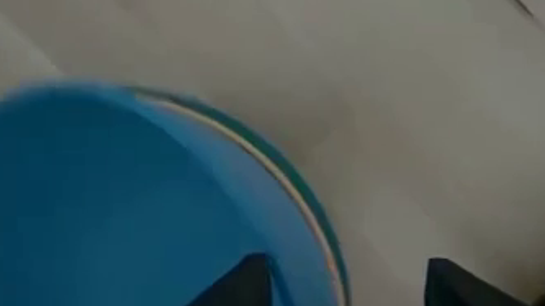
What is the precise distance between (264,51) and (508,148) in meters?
0.13

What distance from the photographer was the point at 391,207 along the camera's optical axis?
0.848 ft

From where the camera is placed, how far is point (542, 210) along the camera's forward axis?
253 millimetres

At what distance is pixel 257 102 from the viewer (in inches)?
10.19

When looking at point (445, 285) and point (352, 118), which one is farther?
point (352, 118)

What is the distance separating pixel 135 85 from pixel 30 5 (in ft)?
0.20

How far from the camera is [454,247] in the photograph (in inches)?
10.15

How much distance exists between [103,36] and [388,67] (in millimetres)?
136

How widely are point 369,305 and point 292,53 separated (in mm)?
130

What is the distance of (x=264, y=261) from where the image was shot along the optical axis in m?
0.10

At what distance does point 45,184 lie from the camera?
0.19 metres

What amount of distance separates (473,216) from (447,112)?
5.3 centimetres

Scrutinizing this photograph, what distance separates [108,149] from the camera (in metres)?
0.19

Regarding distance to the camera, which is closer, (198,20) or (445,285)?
(445,285)

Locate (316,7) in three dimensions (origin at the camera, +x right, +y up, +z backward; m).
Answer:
(0.021, 0.068, -0.253)

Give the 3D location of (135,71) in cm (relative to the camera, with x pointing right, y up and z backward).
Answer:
(-6.6, 3.9, -26.2)

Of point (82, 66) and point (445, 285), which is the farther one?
point (82, 66)

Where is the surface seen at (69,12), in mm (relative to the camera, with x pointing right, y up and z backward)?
(-96, 67, -262)

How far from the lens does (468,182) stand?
0.835 ft

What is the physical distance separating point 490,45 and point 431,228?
9.1 centimetres

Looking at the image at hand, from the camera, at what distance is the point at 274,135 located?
0.26 m
